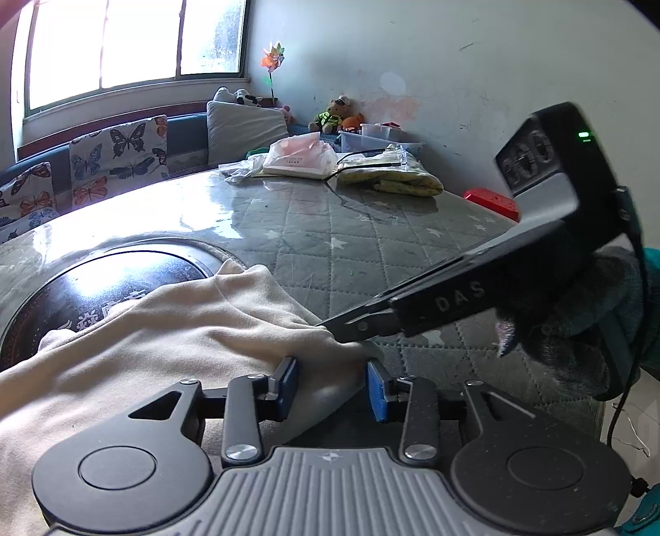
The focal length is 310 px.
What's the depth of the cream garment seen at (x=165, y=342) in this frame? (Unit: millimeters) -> 171 millimetres.
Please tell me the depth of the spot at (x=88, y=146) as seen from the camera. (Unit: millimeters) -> 1106 millimetres.
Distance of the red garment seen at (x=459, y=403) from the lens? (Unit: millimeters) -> This photo doesn't show any red garment.
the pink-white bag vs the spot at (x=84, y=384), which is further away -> The pink-white bag.
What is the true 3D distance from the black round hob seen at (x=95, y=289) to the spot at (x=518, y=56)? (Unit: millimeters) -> 1785 millimetres.
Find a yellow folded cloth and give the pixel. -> (x=392, y=173)
